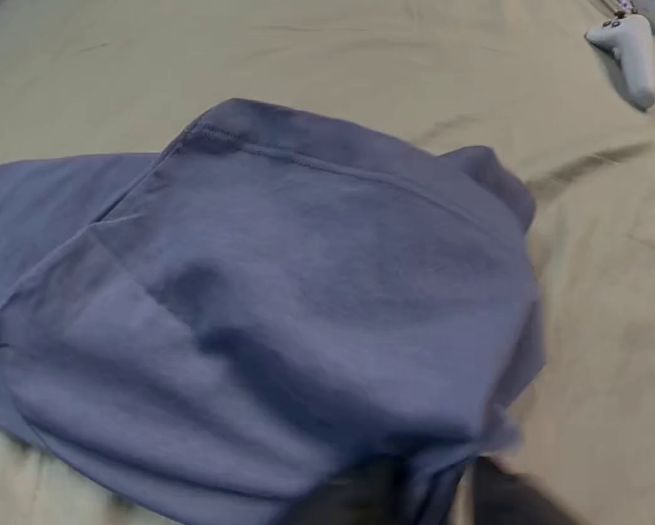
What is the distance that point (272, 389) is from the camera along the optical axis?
0.404 feet

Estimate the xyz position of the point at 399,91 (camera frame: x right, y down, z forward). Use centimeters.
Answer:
(3.8, -10.5, 20.2)

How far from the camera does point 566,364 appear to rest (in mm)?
128

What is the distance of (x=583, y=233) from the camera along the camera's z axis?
15.5cm

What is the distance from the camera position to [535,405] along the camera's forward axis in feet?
0.40

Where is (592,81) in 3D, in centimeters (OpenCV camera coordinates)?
(20.1, -15.9, 21.4)

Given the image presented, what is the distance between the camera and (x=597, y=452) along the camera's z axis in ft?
0.36

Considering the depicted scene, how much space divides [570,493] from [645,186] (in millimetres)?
200

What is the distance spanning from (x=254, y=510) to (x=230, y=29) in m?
0.30

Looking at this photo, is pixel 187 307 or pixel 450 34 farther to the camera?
pixel 450 34

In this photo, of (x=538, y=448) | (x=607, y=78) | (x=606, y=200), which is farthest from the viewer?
(x=607, y=78)

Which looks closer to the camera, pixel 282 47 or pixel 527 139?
pixel 527 139

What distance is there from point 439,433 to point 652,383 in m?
0.13

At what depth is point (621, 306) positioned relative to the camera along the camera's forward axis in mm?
137

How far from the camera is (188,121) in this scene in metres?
0.20

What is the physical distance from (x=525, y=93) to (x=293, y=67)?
155 millimetres

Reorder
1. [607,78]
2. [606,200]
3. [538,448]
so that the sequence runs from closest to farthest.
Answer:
1. [538,448]
2. [606,200]
3. [607,78]

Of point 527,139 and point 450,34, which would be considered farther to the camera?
point 450,34

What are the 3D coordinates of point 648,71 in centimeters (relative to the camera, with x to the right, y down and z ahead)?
(25.4, -18.0, 19.3)

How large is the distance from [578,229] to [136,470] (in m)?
0.23

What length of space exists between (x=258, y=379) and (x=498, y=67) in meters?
0.25

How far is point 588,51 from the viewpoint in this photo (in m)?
0.24

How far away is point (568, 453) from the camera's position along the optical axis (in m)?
0.11
